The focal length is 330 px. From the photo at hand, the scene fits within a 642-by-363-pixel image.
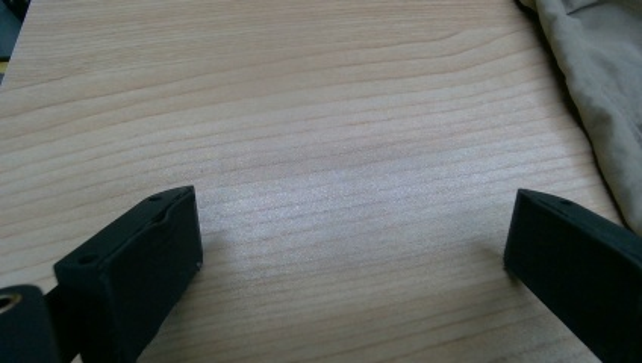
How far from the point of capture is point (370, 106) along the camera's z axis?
0.403 feet

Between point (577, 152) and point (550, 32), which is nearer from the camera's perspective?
point (577, 152)

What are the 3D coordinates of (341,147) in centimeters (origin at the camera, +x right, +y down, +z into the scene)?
(0.7, -1.2, 11.5)

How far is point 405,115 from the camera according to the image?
121 mm

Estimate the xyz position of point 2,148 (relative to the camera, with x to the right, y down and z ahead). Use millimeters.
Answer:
(-111, -12, 114)

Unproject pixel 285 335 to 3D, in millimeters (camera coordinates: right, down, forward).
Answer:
(-10, 41, 88)

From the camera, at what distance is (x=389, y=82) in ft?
0.420

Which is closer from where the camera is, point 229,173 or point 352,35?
point 229,173

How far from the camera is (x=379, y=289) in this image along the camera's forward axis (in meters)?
0.094

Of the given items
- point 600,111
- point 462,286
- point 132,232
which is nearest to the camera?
point 132,232

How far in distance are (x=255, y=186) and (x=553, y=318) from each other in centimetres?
9.5

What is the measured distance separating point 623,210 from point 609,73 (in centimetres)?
6.3

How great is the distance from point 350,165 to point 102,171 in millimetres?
84

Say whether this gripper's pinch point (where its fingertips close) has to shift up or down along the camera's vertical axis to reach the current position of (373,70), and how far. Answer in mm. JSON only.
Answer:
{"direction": "up", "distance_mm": 52}

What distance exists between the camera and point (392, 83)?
12.8 centimetres

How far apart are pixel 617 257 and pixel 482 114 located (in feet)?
0.243

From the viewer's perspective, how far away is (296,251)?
0.323 feet

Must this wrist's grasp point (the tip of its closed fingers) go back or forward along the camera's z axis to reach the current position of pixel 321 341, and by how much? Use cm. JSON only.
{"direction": "back", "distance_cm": 2.6}

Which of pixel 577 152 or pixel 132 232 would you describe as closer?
pixel 132 232

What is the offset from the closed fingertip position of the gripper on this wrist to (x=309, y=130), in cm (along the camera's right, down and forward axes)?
(-1.4, -2.6, 0.4)

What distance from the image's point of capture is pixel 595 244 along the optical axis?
62mm

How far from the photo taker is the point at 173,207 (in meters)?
0.072

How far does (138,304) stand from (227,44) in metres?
0.111

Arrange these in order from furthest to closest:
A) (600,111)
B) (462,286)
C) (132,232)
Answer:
1. (600,111)
2. (462,286)
3. (132,232)

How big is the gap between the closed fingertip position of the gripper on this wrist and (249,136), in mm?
42

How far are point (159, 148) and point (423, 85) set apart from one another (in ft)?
0.329

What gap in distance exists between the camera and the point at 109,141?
116 millimetres
